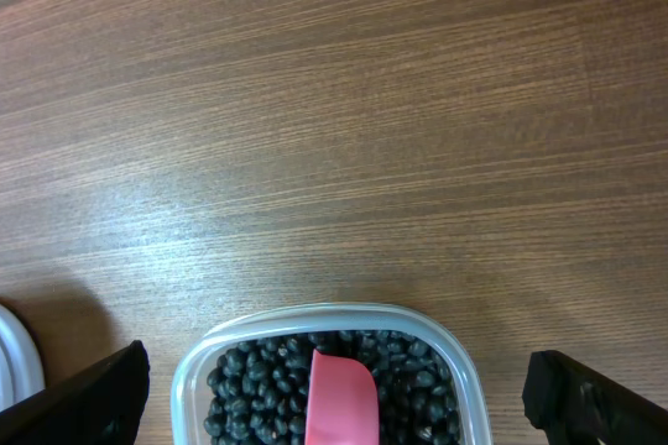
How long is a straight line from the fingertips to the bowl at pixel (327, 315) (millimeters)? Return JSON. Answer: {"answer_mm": 101}
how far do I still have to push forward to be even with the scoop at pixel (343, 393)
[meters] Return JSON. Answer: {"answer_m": 0.064}
